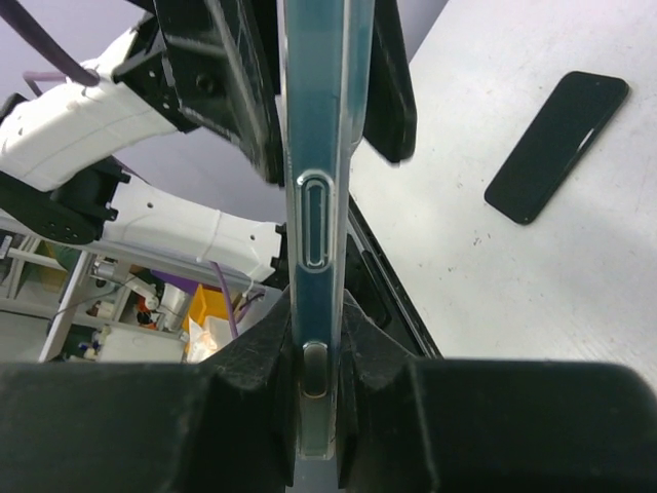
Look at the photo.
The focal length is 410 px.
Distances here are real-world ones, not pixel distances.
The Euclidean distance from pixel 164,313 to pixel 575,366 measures 158.3 centimetres.
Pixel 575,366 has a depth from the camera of 3.4 centimetres.
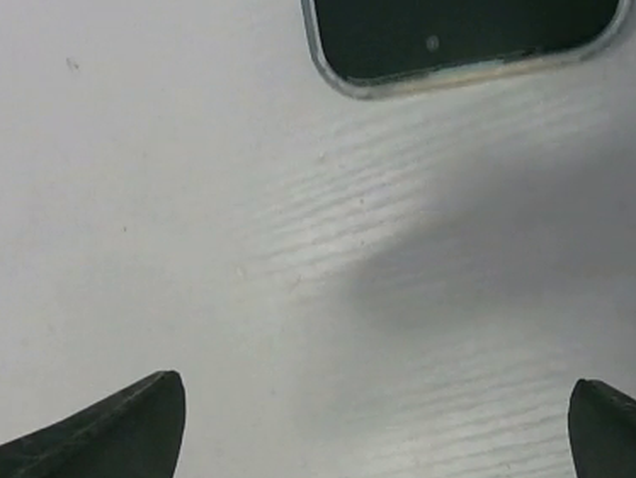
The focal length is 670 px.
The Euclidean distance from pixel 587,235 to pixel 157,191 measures 12.4 centimetres.
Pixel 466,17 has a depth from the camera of 15.5 centimetres.
